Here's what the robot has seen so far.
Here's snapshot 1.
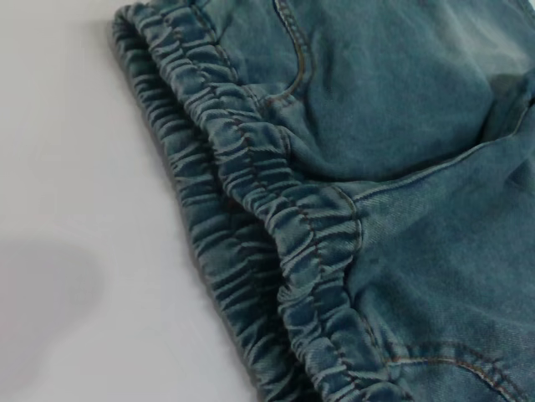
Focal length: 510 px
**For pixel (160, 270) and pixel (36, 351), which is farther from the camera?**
pixel (160, 270)

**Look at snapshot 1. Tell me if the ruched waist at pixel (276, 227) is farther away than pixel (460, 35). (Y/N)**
N.

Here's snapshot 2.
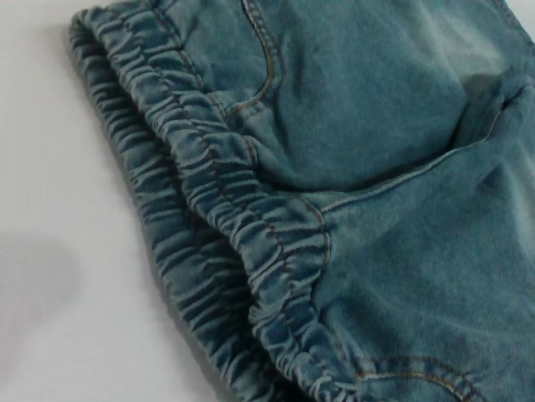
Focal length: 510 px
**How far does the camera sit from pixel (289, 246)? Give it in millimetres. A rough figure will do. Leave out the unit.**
222

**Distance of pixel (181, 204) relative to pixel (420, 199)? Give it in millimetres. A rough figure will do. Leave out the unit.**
150

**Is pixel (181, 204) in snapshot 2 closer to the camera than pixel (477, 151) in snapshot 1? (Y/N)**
Y.

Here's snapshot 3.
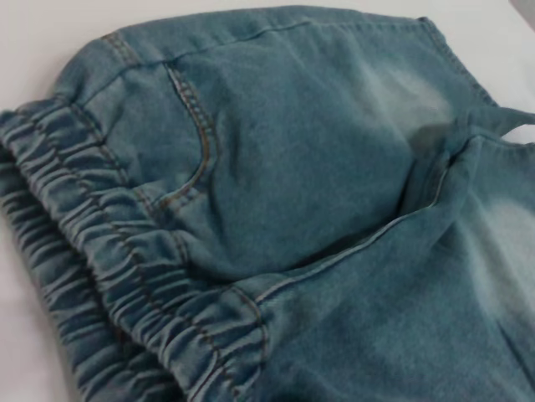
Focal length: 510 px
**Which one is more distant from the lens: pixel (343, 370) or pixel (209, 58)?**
pixel (209, 58)

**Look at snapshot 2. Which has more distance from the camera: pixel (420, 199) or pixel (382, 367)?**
pixel (420, 199)

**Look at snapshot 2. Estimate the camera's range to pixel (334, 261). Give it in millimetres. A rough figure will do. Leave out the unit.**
241

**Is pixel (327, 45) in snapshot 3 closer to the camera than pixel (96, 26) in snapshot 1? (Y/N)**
N.

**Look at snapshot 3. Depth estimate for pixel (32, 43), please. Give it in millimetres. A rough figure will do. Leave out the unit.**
266

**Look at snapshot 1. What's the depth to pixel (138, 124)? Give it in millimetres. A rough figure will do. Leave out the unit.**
232

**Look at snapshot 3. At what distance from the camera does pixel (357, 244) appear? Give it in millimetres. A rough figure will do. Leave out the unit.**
288

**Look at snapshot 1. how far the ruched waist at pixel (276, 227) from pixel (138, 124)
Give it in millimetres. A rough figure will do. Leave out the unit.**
78

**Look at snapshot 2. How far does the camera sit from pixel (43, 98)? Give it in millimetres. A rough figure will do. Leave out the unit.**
217

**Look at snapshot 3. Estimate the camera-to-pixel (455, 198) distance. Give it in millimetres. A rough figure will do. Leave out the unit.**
327

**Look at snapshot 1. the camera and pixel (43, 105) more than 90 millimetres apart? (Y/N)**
Y.

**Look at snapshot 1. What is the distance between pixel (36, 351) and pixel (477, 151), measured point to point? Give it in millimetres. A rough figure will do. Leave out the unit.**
266

